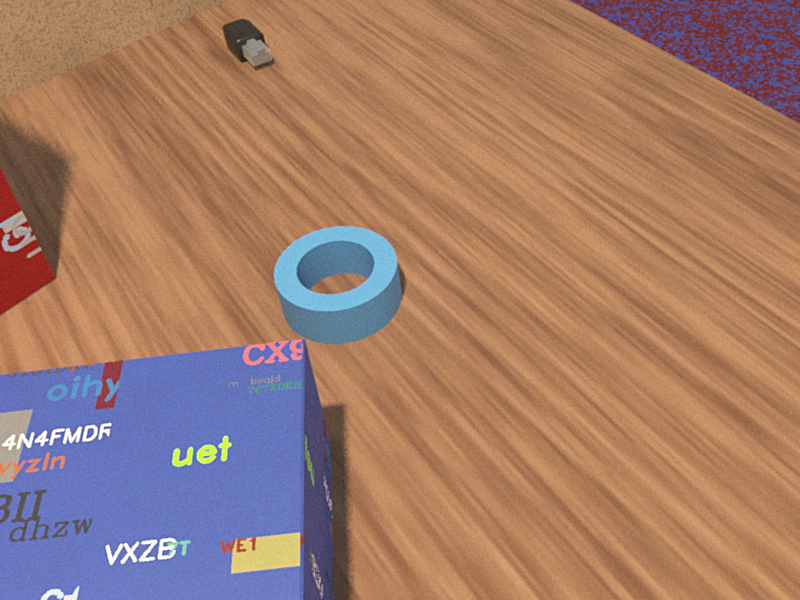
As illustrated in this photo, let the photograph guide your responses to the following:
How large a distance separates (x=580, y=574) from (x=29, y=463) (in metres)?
0.170

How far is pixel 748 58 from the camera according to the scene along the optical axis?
167.0cm

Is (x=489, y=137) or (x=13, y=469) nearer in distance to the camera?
(x=13, y=469)

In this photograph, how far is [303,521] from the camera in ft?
0.783

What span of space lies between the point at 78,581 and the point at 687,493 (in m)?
0.190

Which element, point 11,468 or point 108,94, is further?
point 108,94

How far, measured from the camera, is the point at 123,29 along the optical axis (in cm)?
54.8

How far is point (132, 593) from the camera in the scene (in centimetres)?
22.8

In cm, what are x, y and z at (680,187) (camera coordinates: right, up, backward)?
(12.8, 5.1, -40.9)

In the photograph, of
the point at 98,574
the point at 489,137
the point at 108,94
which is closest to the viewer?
the point at 98,574

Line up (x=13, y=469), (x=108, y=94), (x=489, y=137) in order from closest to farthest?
1. (x=13, y=469)
2. (x=489, y=137)
3. (x=108, y=94)

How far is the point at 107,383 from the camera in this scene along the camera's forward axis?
27.9 cm

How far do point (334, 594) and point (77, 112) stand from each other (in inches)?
13.27

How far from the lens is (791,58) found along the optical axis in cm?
165.7

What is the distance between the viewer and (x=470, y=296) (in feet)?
1.222

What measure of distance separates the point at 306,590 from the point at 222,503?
0.034 m

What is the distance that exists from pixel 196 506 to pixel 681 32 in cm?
173.1

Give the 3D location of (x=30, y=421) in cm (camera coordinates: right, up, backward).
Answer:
(-11.2, -3.7, -27.1)

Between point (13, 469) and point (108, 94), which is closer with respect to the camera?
point (13, 469)

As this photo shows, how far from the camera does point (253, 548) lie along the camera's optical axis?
23.4 centimetres

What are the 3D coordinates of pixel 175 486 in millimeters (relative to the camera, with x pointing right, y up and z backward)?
(-62, -52, -250)

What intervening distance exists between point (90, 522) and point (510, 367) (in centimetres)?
16.4

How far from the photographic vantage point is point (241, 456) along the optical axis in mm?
255
